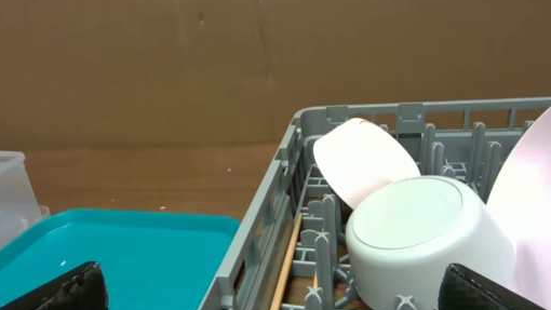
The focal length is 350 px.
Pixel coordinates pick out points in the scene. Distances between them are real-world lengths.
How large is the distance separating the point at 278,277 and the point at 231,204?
0.181m

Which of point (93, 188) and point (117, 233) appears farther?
point (93, 188)

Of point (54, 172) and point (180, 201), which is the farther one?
point (54, 172)

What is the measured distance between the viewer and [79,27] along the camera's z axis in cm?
62.2

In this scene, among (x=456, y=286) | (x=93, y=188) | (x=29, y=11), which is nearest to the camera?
(x=456, y=286)

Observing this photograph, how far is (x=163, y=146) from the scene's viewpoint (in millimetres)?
696

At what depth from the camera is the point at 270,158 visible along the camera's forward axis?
589 millimetres

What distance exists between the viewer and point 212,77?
0.612 m

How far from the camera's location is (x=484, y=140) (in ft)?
1.423

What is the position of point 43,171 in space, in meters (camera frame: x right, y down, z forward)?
(-0.441, 0.031, 0.657)

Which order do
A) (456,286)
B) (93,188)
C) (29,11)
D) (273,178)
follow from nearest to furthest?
1. (456,286)
2. (273,178)
3. (93,188)
4. (29,11)

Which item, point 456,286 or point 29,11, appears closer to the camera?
point 456,286

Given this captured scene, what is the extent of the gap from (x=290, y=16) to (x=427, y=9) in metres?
0.199

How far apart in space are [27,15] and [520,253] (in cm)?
80.9

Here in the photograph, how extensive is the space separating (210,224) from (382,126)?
25.3 cm

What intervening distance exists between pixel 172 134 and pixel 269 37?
0.891 feet

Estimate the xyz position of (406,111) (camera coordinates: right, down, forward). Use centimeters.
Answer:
(17.0, -5.6, 45.6)

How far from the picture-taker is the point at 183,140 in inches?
26.94

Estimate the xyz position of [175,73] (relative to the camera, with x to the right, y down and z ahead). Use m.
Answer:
(-0.179, -0.145, 0.623)

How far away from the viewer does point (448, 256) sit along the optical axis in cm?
21.4

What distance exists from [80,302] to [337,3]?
52.8 centimetres

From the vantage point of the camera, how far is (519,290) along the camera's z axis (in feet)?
0.785

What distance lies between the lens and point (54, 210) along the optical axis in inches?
20.46
